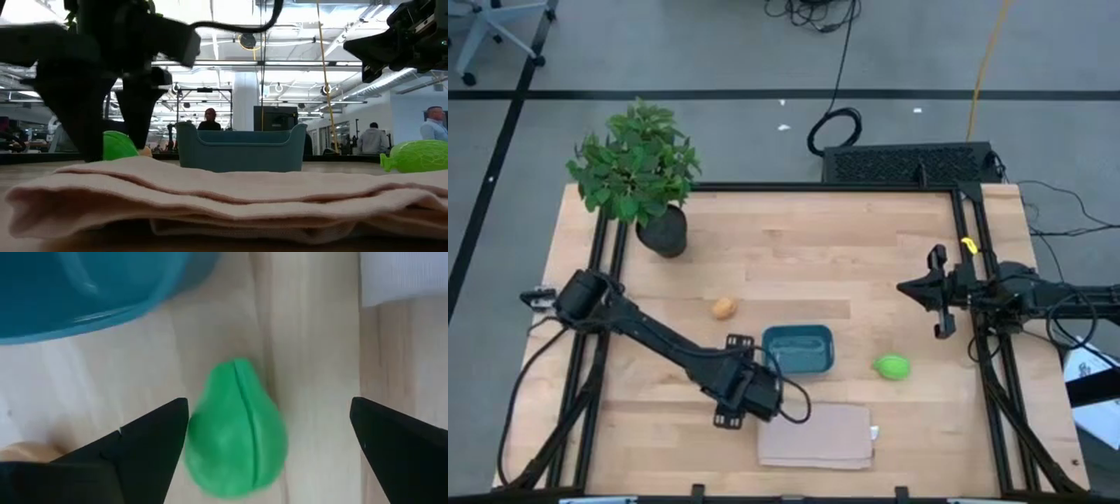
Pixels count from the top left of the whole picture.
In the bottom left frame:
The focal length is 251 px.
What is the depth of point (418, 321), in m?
0.111
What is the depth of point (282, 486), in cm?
15.0
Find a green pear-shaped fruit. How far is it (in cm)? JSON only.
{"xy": [235, 431], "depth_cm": 10.6}
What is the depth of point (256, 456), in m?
0.106
